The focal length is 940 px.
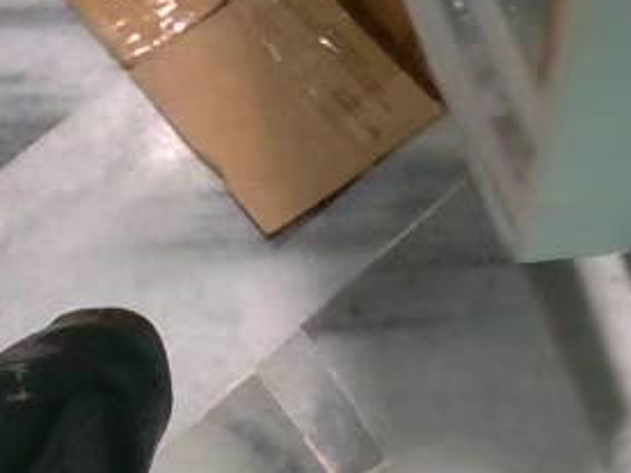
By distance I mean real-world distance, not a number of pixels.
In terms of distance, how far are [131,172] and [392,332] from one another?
0.961 feet

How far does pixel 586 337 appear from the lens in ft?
2.471

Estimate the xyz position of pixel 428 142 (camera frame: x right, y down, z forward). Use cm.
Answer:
(10.4, -8.6, 85.6)

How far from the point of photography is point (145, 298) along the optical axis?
2.731 feet

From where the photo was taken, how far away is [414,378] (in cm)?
76.3

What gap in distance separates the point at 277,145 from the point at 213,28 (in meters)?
0.149

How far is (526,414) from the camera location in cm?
73.4

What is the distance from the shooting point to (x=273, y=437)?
2.491ft

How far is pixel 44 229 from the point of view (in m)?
0.876

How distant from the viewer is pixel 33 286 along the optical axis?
854mm

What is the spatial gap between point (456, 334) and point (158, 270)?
0.889 feet

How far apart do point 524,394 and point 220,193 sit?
1.084ft

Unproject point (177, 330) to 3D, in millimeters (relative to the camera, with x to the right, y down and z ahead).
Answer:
(-119, 82, 815)

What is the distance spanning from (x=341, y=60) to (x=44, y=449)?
0.850m

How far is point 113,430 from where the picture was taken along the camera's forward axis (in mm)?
84

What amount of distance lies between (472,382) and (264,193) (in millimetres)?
258

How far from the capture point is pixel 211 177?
2.866ft

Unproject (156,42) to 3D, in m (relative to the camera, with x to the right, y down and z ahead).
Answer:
(-0.154, -0.189, 0.938)
